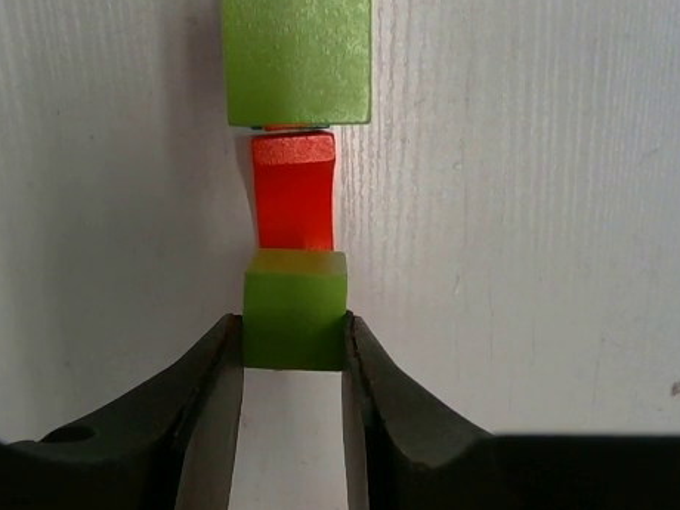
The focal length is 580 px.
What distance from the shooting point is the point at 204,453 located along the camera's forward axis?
3.54 inches

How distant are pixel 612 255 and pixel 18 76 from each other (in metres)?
0.22

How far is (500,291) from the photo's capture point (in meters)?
0.22

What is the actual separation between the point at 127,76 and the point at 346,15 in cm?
11.1

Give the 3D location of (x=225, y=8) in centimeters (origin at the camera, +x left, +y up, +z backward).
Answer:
(1.8, 3.9, -9.2)

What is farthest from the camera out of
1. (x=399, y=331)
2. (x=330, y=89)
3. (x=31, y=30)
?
(x=399, y=331)

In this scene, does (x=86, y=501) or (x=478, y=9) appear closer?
(x=86, y=501)

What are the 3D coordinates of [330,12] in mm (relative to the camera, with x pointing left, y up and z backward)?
(2, 39, -95)

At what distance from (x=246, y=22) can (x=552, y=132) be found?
0.15 meters

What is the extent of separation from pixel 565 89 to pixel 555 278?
0.229ft

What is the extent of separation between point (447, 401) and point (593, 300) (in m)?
0.07

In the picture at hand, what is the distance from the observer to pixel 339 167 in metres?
0.20

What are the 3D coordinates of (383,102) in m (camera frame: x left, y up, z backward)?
(-0.015, 0.051, -0.198)

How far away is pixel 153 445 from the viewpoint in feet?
0.22

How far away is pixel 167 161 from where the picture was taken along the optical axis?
19.0 centimetres

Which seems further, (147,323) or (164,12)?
(147,323)

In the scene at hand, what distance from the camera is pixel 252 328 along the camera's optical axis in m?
0.14

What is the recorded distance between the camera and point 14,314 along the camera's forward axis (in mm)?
193

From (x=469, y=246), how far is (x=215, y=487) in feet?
0.46

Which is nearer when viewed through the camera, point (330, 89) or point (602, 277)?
point (330, 89)

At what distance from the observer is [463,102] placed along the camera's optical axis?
0.20 metres

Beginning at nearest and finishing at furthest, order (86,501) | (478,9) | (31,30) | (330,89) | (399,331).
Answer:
1. (86,501)
2. (330,89)
3. (31,30)
4. (478,9)
5. (399,331)

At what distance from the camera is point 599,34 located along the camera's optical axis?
0.20 m
